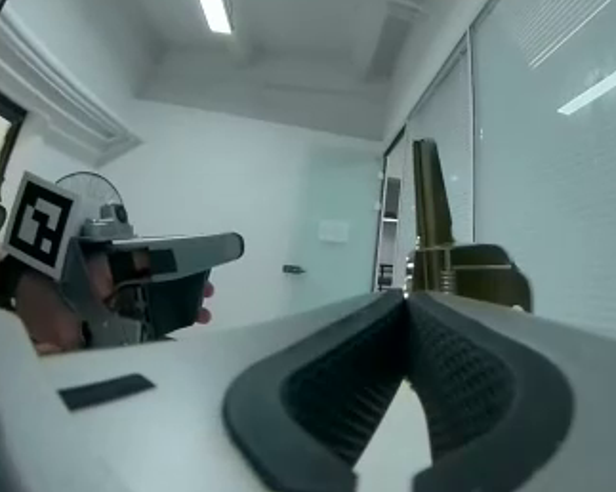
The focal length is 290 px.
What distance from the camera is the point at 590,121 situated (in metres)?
0.398

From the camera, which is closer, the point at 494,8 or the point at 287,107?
the point at 494,8

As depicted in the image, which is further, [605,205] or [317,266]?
[317,266]

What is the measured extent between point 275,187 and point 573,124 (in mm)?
2947

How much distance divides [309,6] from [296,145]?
154.4 centimetres

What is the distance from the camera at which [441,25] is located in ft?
4.413

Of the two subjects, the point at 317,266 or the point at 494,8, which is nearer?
the point at 494,8

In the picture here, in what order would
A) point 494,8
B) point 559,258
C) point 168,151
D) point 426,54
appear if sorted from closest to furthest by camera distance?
point 559,258 < point 494,8 < point 426,54 < point 168,151

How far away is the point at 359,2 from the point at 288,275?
288.0 centimetres

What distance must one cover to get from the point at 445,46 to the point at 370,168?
1842 mm

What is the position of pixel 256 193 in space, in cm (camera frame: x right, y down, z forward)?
(-57.0, -55.1, 322.7)

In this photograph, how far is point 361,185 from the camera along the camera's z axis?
3.101 meters

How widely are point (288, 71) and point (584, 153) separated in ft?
11.950

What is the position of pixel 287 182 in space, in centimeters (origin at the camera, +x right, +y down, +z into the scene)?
(-24.4, -68.3, 319.1)

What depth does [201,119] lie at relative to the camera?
3354mm

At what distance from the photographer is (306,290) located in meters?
3.127

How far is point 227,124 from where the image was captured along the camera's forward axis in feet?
10.908

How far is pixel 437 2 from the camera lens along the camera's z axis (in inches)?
56.23

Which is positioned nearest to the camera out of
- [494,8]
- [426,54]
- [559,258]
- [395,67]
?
[559,258]

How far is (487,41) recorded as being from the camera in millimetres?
839

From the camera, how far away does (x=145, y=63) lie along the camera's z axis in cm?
339.8

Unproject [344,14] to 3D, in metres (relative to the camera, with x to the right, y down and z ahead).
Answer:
(0.228, -2.355, 2.355)

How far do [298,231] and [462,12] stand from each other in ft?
8.284
